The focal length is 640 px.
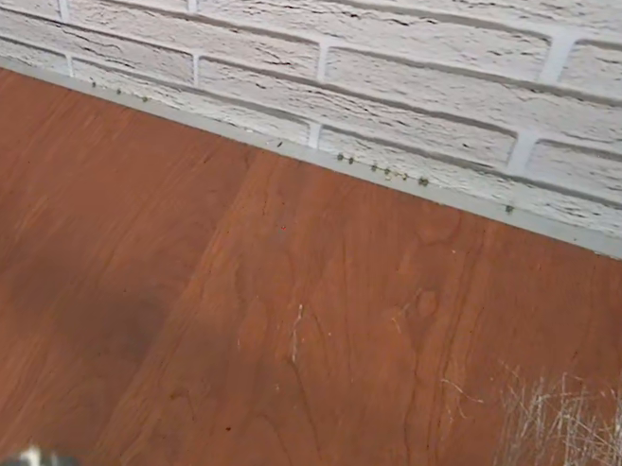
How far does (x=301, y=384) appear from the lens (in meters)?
0.560

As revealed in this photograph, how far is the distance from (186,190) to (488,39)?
0.949 feet

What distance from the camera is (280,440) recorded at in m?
0.527

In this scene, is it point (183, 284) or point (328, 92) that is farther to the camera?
point (328, 92)

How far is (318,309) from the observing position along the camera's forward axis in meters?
0.603

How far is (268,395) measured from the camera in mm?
548

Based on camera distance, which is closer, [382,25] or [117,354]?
[117,354]

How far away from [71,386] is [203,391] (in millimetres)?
107

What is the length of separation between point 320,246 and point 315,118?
0.144 meters

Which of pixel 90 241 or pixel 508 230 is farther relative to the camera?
pixel 508 230

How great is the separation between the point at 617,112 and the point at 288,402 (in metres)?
0.339

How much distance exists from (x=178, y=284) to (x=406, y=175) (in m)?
0.267

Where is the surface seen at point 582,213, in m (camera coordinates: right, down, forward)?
(0.217, -0.024, 0.709)

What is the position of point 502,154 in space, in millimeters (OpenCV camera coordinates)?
(157, -71, 689)

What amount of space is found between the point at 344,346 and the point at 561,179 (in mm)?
248

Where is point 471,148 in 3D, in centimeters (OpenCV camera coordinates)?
(13.5, -7.7, 69.5)

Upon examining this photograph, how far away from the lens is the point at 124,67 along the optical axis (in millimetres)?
752

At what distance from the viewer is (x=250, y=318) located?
0.590 metres

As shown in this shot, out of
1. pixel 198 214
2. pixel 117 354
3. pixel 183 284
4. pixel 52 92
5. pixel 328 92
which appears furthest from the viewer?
pixel 52 92

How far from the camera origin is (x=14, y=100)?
0.732 meters

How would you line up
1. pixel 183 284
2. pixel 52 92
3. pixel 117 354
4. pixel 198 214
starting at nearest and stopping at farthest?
pixel 117 354, pixel 183 284, pixel 198 214, pixel 52 92

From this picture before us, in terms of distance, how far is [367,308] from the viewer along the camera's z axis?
0.613m

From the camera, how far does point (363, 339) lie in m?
0.593
